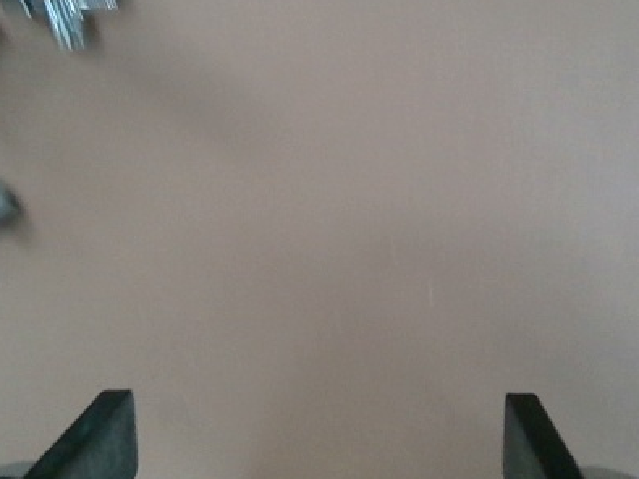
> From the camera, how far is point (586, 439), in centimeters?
41.1 cm
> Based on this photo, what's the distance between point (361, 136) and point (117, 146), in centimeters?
14.0 cm
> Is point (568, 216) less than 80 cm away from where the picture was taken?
yes
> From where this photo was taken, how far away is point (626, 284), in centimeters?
37.4 cm
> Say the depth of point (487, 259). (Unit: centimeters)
37.3 cm
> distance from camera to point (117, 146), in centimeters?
36.3 cm
